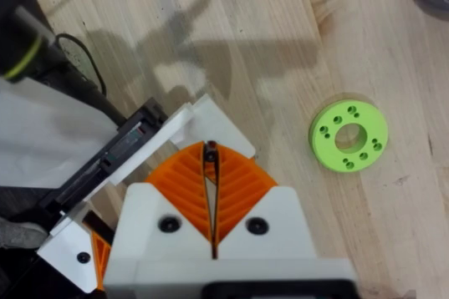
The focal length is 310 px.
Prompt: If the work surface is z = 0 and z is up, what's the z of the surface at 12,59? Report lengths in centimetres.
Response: 28.1 centimeters

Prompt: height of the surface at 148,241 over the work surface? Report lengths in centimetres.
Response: 30.0 centimeters

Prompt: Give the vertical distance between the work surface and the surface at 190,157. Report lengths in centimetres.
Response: 25.3 centimeters

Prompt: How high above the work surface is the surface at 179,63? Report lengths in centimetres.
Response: 0.0 centimeters

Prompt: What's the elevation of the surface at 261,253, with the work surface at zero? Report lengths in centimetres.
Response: 30.4 centimeters

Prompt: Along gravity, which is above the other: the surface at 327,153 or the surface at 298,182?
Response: the surface at 327,153

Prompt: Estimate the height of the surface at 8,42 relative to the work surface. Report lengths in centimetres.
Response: 28.2 centimeters

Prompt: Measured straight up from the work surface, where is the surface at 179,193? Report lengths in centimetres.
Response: 27.5 centimeters

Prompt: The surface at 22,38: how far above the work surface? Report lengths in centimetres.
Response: 27.8 centimeters

